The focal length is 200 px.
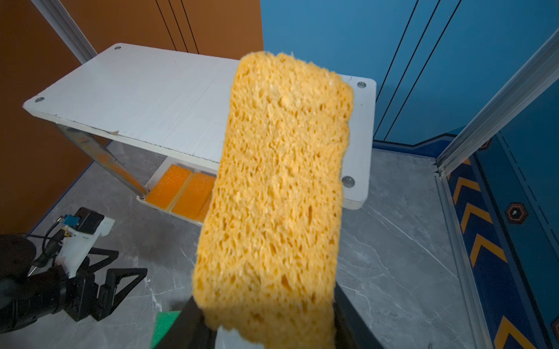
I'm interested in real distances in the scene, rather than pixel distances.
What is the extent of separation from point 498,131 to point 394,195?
10.79 inches

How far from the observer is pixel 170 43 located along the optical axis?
1.847 ft

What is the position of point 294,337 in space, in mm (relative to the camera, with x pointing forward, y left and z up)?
(69, -5, -52)

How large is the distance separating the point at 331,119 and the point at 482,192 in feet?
2.20

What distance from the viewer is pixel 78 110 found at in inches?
10.67

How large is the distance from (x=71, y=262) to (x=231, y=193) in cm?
39.2

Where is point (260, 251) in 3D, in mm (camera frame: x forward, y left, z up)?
(73, 7, -27)

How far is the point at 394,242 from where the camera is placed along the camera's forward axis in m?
0.51

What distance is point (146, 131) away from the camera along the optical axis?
24.5 cm

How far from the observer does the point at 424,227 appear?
1.739ft

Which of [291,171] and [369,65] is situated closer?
[291,171]

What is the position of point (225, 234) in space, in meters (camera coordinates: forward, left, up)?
(0.074, 0.020, -0.021)

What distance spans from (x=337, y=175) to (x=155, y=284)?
0.56 m

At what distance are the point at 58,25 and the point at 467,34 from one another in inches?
41.35

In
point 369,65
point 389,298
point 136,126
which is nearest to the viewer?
point 136,126

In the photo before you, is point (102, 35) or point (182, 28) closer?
point (182, 28)

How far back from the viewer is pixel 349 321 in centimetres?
6.6

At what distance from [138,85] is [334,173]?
13.95 inches

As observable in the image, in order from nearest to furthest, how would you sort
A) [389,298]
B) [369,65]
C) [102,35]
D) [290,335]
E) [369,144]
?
[290,335], [369,144], [389,298], [369,65], [102,35]

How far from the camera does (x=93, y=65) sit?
1.121ft

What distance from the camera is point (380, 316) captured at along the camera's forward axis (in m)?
0.43

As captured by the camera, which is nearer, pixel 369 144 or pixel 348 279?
pixel 369 144

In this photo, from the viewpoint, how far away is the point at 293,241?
0.07 m
